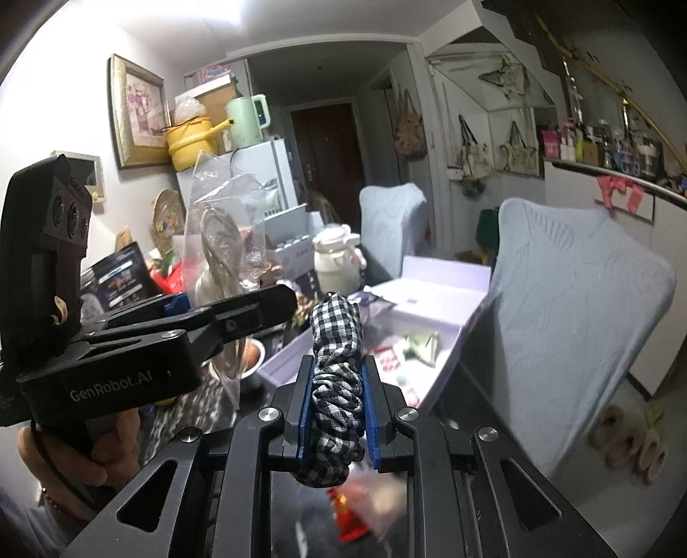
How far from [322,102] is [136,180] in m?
3.412

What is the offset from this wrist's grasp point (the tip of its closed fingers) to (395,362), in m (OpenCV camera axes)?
(0.087, 0.070, 0.265)

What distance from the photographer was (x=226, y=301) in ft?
0.343

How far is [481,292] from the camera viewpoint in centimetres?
51.6

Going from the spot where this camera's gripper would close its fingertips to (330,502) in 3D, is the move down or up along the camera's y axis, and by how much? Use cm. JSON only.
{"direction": "down", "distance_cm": 19.4}

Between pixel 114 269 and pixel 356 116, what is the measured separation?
12.834ft

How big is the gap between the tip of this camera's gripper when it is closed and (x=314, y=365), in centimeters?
1.9

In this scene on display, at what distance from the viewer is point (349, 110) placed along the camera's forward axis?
3233mm

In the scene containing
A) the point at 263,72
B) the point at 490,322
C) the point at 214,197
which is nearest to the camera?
the point at 214,197

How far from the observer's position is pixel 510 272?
1.658 ft

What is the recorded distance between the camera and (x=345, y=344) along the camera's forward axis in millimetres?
117

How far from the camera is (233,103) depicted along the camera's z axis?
0.856 metres

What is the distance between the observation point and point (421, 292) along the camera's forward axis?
20.34 inches

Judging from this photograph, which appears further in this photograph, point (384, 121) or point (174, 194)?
point (384, 121)

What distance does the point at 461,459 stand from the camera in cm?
6.1

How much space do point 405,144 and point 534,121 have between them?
1.366 m

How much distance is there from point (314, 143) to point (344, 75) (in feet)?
4.407

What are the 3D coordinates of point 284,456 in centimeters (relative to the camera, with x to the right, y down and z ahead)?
(-1.6, 4.8, 6.6)

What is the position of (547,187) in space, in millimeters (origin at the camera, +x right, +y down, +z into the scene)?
(1264, -640, 1132)

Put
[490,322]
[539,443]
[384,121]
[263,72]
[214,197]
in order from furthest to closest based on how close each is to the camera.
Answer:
1. [384,121]
2. [263,72]
3. [490,322]
4. [539,443]
5. [214,197]

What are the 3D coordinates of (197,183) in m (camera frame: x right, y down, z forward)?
(-0.074, -0.058, 0.116)

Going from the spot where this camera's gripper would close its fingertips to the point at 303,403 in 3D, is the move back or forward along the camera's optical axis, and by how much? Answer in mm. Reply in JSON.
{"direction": "back", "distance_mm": 43}

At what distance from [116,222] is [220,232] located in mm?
836

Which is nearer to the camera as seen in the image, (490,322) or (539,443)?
(539,443)

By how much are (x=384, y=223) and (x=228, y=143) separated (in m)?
0.902

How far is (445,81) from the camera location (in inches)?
56.33

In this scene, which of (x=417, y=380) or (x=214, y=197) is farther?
(x=417, y=380)
